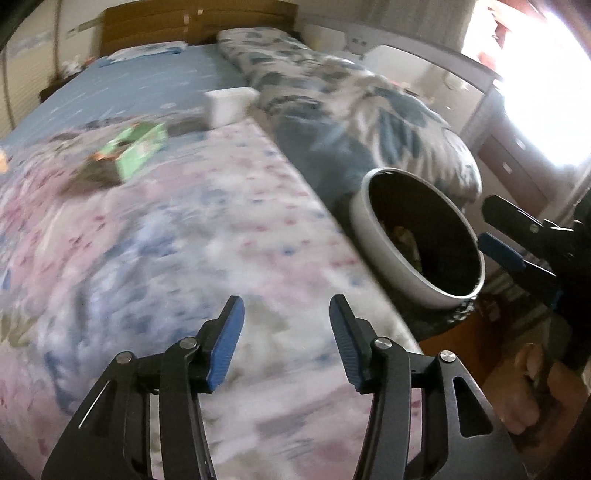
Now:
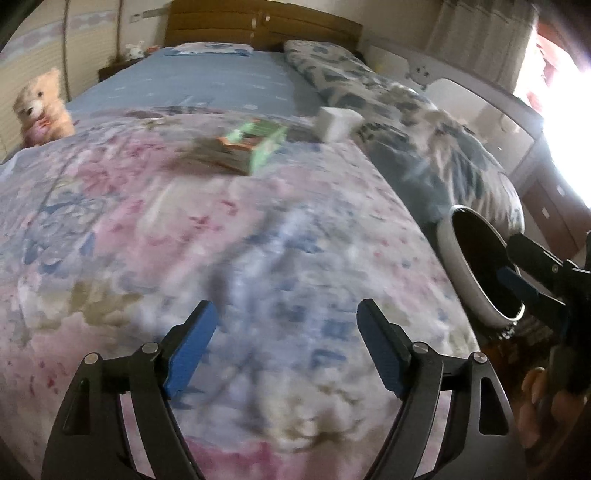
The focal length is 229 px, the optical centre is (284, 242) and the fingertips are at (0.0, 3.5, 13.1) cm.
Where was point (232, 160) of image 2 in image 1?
[106, 173]
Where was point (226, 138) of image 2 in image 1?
[101, 152]
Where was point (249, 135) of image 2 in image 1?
[124, 142]
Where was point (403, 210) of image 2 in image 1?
[297, 185]
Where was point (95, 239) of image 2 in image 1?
[11, 273]
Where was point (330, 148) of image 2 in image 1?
[218, 133]
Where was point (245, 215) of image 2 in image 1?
[111, 227]
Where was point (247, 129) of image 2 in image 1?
[124, 136]
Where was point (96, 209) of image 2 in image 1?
[13, 246]
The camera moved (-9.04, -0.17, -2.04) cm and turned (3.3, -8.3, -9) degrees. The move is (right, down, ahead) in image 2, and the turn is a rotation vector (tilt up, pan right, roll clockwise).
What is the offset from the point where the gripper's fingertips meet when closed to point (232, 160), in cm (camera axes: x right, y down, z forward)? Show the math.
In image 1: (106, 173)
Lens distortion: too large to triangulate
Depth ≈ 22.8 cm
Right of the camera ≈ -5.6 cm
Down from the camera ≈ -8.7 cm
From the fingertips = (right, down, depth) - fingertips = (-5.6, -8.7, 22.8) - (0.0, 3.5, 13.1) = (-5.6, -12.2, 9.7) cm
Would closing now pinch that exact spot? no
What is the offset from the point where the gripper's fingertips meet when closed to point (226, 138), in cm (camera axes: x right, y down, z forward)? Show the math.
In image 1: (101, 152)
Lens distortion: too large to triangulate
Depth ≈ 22.1 cm
Right of the camera ≈ -6.2 cm
Down from the camera ≈ -11.1 cm
From the fingertips = (right, down, depth) - fingertips = (-6.2, -11.1, 22.1) - (0.0, 3.5, 13.1) = (-6.2, -14.6, 9.0) cm
Would closing now pinch that exact spot? no
